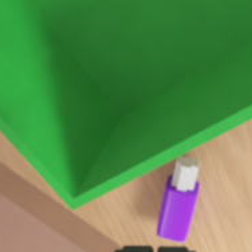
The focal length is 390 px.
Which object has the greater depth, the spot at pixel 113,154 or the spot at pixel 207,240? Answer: The spot at pixel 207,240
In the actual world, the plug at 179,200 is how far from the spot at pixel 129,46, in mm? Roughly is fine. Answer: 83 millimeters
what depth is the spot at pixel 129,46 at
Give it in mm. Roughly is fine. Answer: 183 millimeters
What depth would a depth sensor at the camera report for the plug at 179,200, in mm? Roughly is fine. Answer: 204 millimeters
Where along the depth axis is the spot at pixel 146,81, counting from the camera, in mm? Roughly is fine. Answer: 189 millimeters
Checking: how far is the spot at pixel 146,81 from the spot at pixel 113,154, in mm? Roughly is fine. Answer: 46 millimeters
